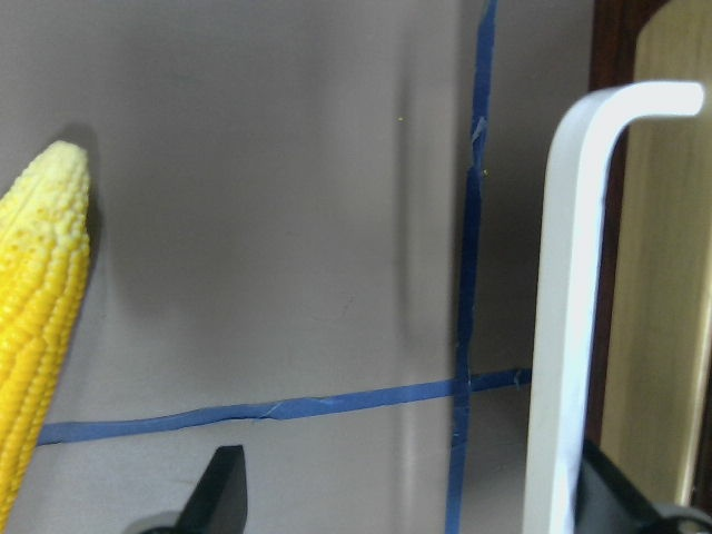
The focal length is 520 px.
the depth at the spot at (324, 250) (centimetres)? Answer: approx. 26.6 centimetres
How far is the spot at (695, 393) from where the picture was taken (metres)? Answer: approx. 0.156 metres
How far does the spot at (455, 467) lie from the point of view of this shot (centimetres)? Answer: approx. 32.9 centimetres
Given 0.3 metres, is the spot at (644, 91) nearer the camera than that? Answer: yes
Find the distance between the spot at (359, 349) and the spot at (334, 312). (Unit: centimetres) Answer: approx. 2.7 centimetres
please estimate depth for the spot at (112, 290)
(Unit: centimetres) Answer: approx. 23.6 centimetres
